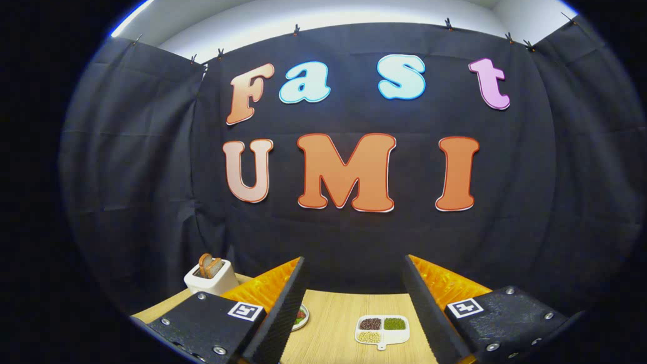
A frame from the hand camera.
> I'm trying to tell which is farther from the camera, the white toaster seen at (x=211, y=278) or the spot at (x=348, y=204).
It would be the spot at (x=348, y=204).
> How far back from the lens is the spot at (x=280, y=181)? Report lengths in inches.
Somewhere near 32 in.
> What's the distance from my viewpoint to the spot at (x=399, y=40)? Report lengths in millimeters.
570 mm from the camera.
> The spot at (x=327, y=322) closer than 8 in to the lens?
no
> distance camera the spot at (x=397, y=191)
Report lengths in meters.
I'd say 0.66 m.
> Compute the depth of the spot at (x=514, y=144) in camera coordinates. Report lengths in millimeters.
Roughly 490 mm from the viewpoint.
